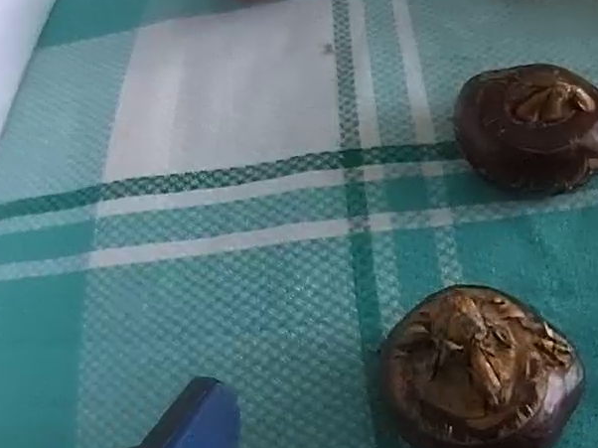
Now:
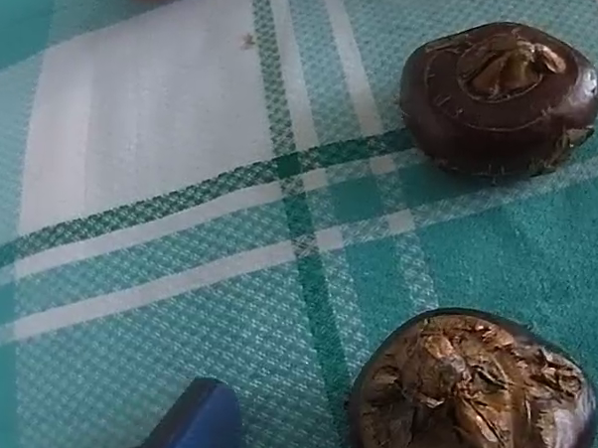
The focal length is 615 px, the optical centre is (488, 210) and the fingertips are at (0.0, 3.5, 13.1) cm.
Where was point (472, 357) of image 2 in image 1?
[489, 319]
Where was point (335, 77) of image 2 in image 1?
[399, 91]
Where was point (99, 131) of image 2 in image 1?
[187, 104]
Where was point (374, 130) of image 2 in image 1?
[428, 139]
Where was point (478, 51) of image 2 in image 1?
[523, 85]
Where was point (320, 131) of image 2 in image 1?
[382, 133]
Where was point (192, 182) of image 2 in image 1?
[267, 159]
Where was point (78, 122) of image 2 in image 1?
[169, 94]
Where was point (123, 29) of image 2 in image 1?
[215, 20]
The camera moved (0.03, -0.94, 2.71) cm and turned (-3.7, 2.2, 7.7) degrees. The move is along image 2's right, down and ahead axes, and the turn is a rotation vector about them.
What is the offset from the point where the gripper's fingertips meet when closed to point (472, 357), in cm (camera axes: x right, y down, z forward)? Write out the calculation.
Same point in image 1: (489, 319)
Lens distortion: small
Without the rotation = (489, 319) rotated by (3.7, -2.2, -7.7) degrees = (477, 279)
Shift in y = 279 - 357 = -78 px
Pixels from centre = 279 - 210 = 69 px
Depth = (focal length * move down - pixels from centre * move ahead) / shift = (615 * (-0.94) - 69 * 2.71) / (-78) = (-578.1 - 186.99) / (-78) = -765.09 / (-78) = 9.8 cm
Right of the camera = (x - centre x) * depth / focal length = (472 - 488) * 9.8 / 615 = -0.3 cm
Down from the camera = (y - centre y) * depth / focal length = (357 - 210) * 9.8 / 615 = 2.3 cm
Offset = (right, down, depth) - fingertips = (-0.3, 2.3, 9.8) - (0.0, 3.5, 13.1) = (-0.3, -1.2, -3.3) cm
Between the fingers? no
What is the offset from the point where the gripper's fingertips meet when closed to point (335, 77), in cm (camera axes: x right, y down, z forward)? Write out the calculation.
Same point in image 1: (399, 91)
Lens distortion: too large to triangulate
Depth by eye ≈ 15.8 cm
Right of the camera ≈ -4.1 cm
Down from the camera ≈ -3.5 cm
Offset = (right, down, depth) - fingertips = (-4.1, -3.5, 15.8) - (0.0, 3.5, 13.1) = (-4.1, -7.0, 2.7) cm
Between the fingers? no
